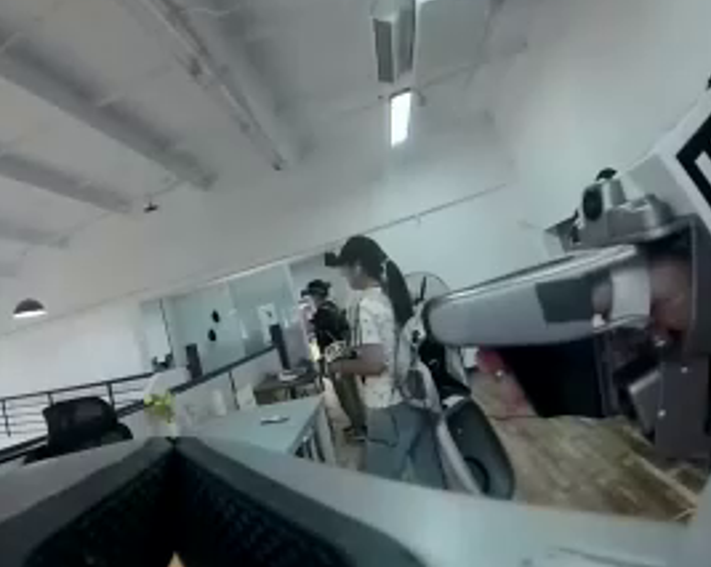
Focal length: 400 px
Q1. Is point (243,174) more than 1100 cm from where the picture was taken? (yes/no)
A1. no

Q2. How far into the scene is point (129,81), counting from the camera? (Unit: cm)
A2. 286.9

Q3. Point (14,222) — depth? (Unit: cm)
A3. 441.6

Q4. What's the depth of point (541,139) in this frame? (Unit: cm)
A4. 469.7

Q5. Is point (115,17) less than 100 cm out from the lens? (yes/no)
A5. no

